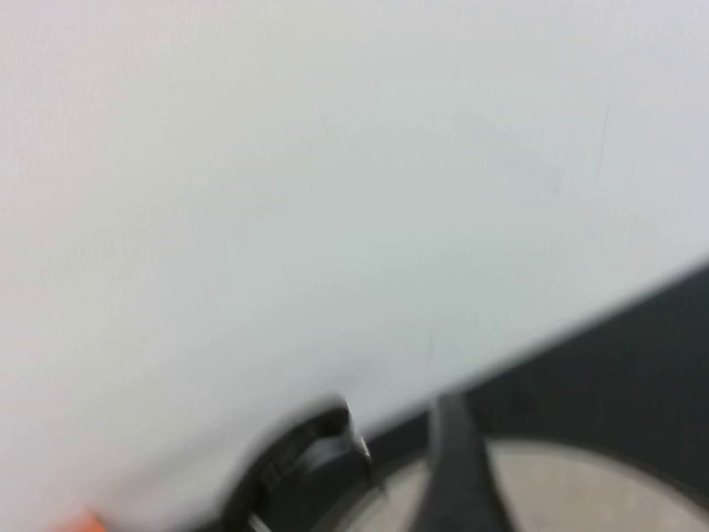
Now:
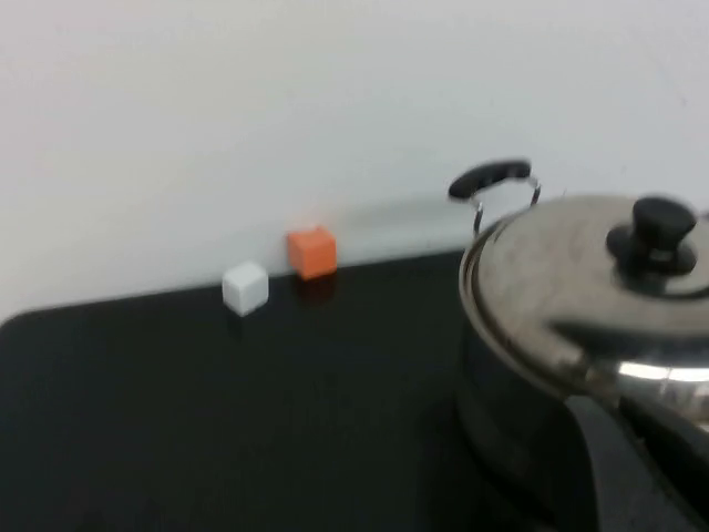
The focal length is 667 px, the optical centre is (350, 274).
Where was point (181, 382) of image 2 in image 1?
out of view
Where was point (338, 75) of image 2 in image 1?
[51, 358]
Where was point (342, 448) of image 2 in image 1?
out of view
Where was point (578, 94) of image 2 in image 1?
[417, 266]
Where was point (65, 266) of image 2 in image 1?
out of view
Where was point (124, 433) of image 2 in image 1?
out of view
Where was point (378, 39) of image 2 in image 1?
[98, 294]
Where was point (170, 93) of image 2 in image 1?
out of view
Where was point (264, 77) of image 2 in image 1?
out of view
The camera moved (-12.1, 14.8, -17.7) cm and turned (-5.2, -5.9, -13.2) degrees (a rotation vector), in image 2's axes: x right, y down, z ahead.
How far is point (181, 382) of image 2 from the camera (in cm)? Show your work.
Match in image 1: out of view, so can't triangulate
Depth by eye ≈ 52.0 cm
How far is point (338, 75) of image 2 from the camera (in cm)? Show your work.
Match in image 1: (51, 358)
Lens distortion: small
Without the rotation = (51, 358) rotated by (5.2, 5.9, 13.2) degrees = (126, 236)
Parallax in x = 126 − 338 = -212 px
Pixels from centre = 126 − 350 = -224 px
Depth = (focal length × move right − pixels from centre × move ahead) ÷ parallax = (667 × (-12.1) − (-224) × (-17.7)) ÷ (-212) = (-8070.7 − 3964.8) ÷ (-212) = -12035.5 ÷ (-212) = 56.8 cm
